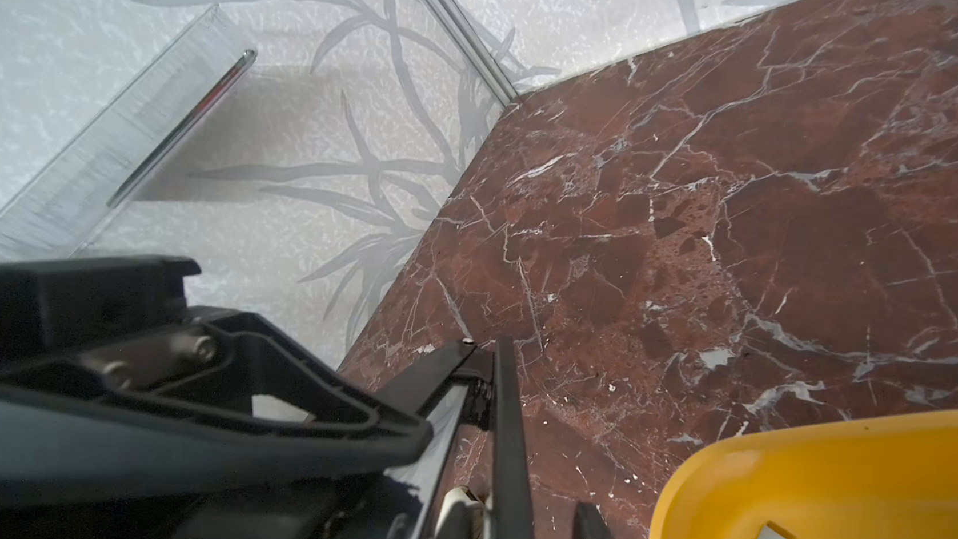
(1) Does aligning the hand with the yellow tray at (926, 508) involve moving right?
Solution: Yes.
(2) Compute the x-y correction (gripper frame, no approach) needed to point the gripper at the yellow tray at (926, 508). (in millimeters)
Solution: It's 182 mm to the right and 66 mm down in the gripper's frame.
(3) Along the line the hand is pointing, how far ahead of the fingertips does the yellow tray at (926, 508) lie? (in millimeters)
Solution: 49 mm from the fingertips.
